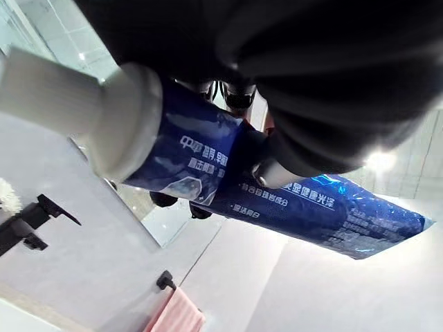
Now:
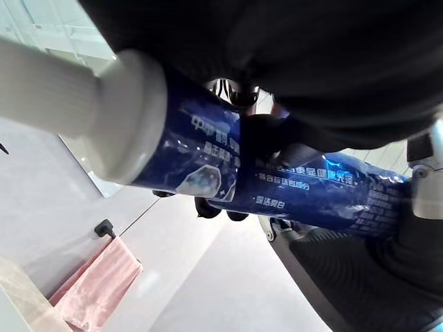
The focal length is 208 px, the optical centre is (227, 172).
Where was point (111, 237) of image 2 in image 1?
[172, 289]
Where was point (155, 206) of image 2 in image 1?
[209, 248]
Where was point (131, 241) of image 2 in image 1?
[190, 290]
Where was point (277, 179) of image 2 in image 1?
moved
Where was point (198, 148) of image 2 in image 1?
moved
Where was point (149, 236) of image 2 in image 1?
[206, 281]
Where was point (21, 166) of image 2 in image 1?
[90, 231]
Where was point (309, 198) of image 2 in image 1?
moved
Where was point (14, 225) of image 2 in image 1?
[87, 290]
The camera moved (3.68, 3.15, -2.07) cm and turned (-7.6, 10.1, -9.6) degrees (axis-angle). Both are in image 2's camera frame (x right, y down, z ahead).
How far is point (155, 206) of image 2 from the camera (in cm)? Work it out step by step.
In image 1: (209, 248)
Lens distortion: small
Corrected for the turn = (209, 248) rotated by (7.6, -10.1, 9.6) degrees = (162, 213)
Parallax in x = 162 − 155 = 7 px, too small to triangulate
Depth by eye ≈ 94.5 cm
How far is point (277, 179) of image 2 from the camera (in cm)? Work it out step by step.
In image 1: it moved, so can't triangulate
Depth by eye ≈ 9.8 cm
